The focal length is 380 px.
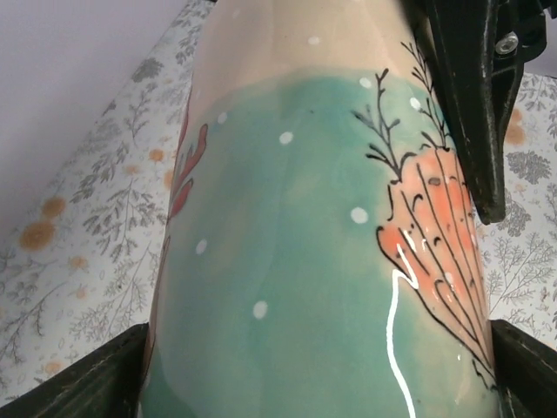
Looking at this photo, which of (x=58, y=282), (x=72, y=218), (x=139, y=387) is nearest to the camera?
(x=139, y=387)

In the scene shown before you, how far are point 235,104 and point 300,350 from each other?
0.174ft

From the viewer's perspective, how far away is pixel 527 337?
2.96 inches

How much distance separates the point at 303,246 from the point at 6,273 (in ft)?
1.682

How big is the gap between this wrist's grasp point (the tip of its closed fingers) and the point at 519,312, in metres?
0.421

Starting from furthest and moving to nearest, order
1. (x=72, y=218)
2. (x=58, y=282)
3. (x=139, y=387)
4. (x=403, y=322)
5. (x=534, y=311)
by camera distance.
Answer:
1. (x=72, y=218)
2. (x=58, y=282)
3. (x=534, y=311)
4. (x=139, y=387)
5. (x=403, y=322)

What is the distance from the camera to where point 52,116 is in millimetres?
499

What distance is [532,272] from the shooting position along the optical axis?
1.412 feet

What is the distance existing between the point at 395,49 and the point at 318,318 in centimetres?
6.5

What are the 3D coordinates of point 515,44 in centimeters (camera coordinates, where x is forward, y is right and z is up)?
(12.1, 8.1, 5.6)

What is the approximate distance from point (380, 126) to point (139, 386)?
7.7cm

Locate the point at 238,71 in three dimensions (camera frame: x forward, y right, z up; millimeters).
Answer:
(88, -9, 32)

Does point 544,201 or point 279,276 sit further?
point 544,201

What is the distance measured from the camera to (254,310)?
0.066 m

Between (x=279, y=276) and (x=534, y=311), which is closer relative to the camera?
(x=279, y=276)

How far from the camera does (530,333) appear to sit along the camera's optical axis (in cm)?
39.7

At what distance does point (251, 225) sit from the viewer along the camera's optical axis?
0.071 meters

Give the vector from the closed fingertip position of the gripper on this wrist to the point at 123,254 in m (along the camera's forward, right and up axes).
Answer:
(0.372, -0.195, -0.020)

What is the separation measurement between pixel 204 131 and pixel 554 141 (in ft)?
2.026

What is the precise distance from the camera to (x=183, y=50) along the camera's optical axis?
64.1 centimetres

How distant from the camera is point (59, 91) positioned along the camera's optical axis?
49.8 cm

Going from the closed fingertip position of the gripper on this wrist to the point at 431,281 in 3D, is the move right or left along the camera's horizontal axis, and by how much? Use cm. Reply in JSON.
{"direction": "right", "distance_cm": 1.8}

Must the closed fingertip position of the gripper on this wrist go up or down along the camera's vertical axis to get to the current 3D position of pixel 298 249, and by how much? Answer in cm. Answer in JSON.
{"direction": "up", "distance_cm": 2.7}

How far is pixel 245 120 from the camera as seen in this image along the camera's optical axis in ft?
0.266

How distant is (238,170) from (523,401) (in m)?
0.075

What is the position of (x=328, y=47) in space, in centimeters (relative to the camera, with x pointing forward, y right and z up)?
(8.3, 1.1, 3.6)
